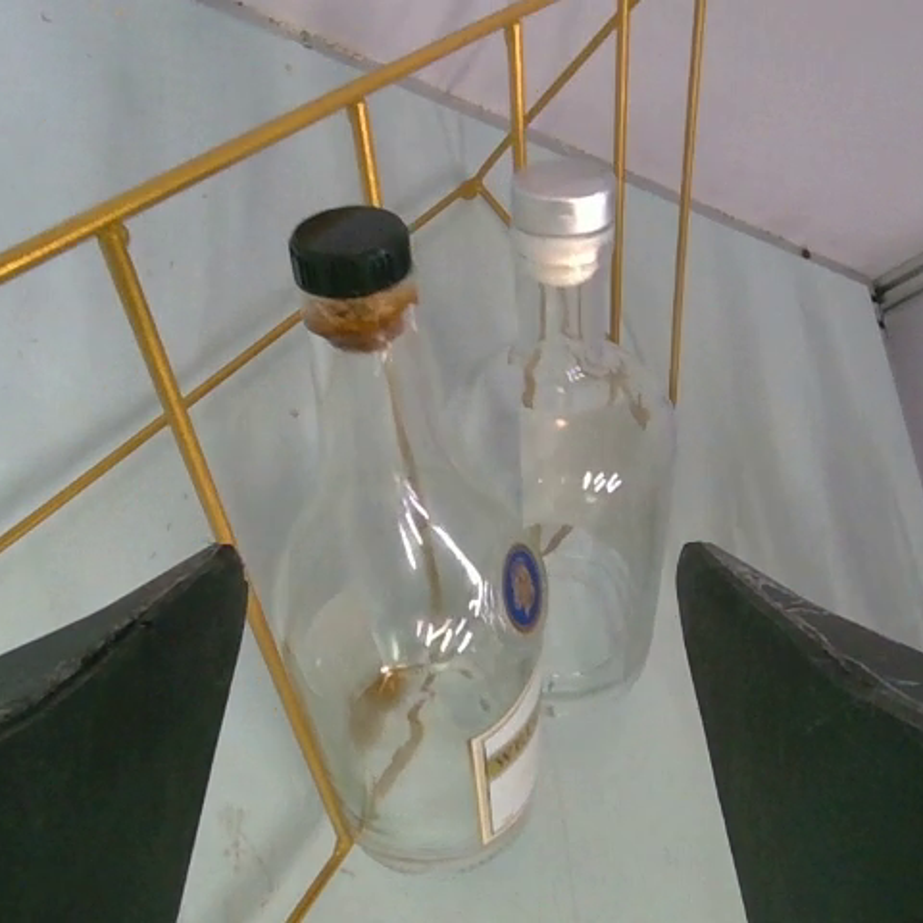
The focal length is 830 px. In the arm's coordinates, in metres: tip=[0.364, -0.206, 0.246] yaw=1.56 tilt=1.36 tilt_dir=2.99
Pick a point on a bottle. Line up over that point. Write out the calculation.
Bottle: pixel (412, 581)
Spot straight below the gripper: (144, 718)
Offset right in the picture ≈ 0.036 m
Offset up in the picture ≈ 0.021 m
Picture right, in the arm's axes = (cos(yaw), sin(yaw)) = (cos(1.56), sin(1.56)) = (0.011, 1.000)
Picture up, in the arm's axes = (-sin(yaw), cos(yaw)) = (-1.000, 0.011)
Move = offset right × picture right + offset up × picture up = 0.036 × (0.011, 1.000) + 0.021 × (-1.000, 0.011) = (-0.021, 0.036) m
Target = tip + move = (0.364, -0.206) + (-0.021, 0.036) = (0.343, -0.170) m
Length of the move = √((-0.021)² + 0.036²) = 0.042 m
Already lined up (within 0.02 m)? 0.042 ≥ 0.02, so no
